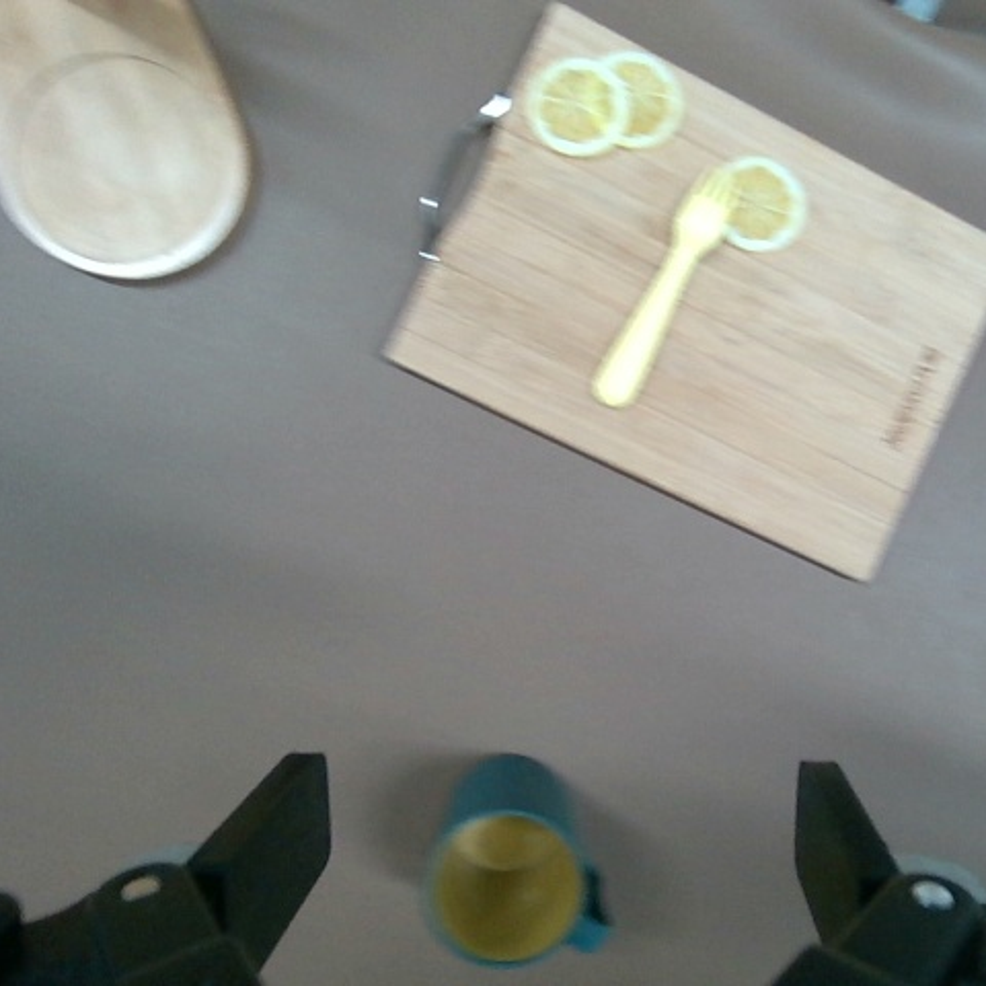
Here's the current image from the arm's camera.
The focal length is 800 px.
1. A graduated filter darkens the photo progressively toward its bottom edge. Which of the cup or the handle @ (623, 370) gets darkened more?
a: the cup
b: the handle
a
2. Turn the image a quarter turn counterclockwise. Which of the cup or the handle would then be further left?
a: the handle
b: the cup
a
